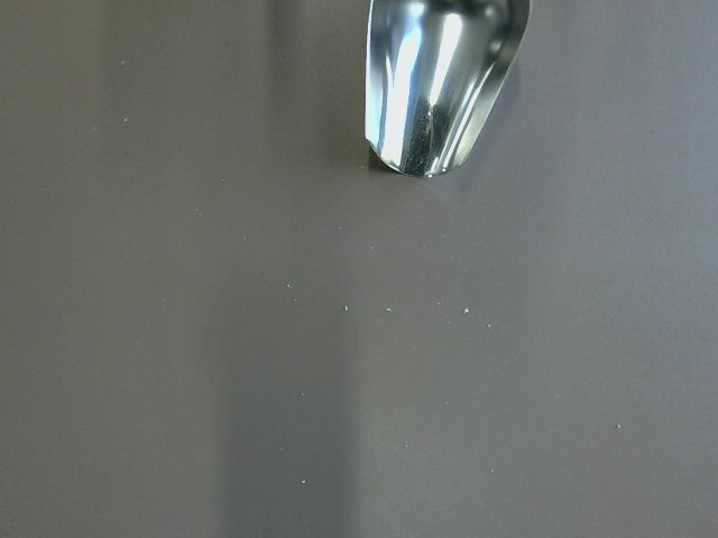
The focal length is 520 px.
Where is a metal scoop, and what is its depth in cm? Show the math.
Position in the image: (440, 55)
Edges: (366, 88), (500, 88)
Size in the image = 500 - 366 = 134 px
Physical size ~ 8.4 cm
Distance from the camera = focal length * physical size / size in the image = 520 * 8.4 / 134 = 32.6 cm
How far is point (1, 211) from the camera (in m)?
0.379
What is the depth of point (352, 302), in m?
0.353
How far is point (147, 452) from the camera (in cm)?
36.3
